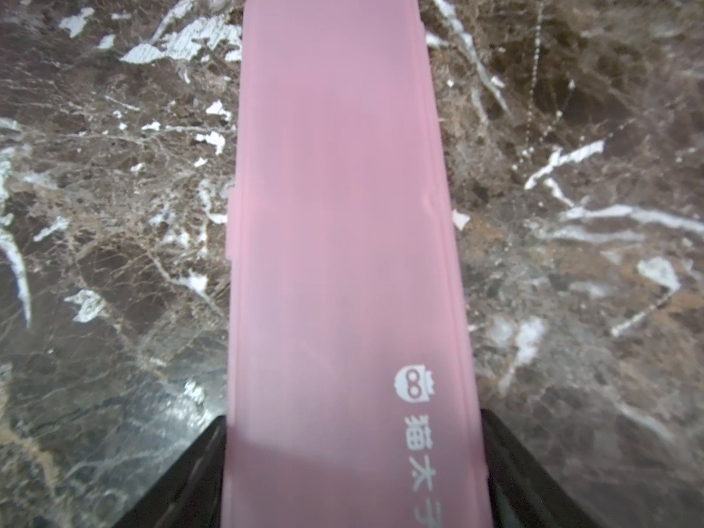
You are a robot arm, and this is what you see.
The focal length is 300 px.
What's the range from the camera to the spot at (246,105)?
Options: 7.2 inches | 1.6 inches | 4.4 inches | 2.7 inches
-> 4.4 inches
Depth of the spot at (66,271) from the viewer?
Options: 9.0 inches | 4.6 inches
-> 4.6 inches
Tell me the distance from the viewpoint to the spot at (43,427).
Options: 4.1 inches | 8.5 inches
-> 4.1 inches
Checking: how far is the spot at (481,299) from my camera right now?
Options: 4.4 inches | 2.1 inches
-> 4.4 inches
